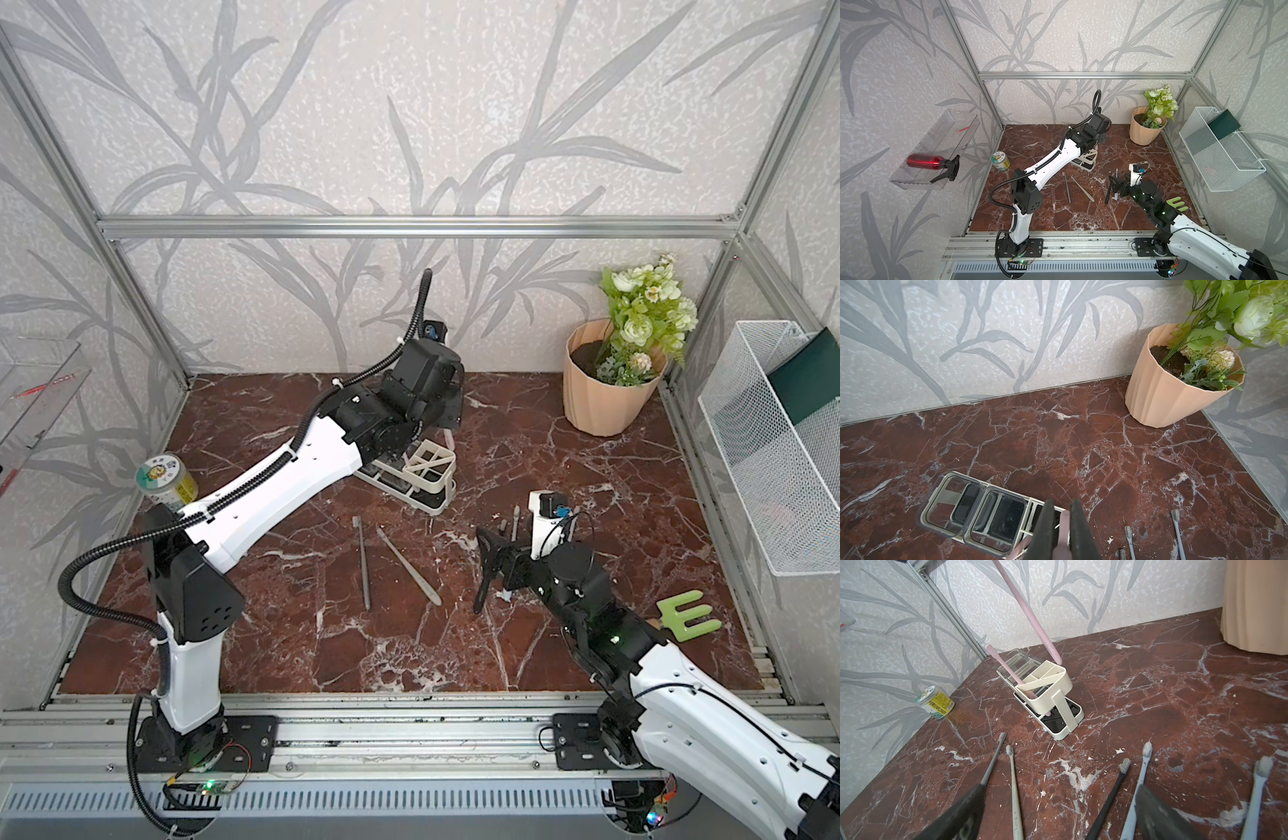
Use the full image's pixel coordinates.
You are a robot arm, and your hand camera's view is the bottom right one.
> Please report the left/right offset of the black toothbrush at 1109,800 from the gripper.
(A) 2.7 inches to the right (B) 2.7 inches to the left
(A) 2.7 inches to the right
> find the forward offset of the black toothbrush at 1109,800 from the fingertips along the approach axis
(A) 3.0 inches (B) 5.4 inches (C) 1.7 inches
(A) 3.0 inches
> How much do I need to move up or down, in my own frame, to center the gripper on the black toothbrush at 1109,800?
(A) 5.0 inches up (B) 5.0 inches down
(B) 5.0 inches down
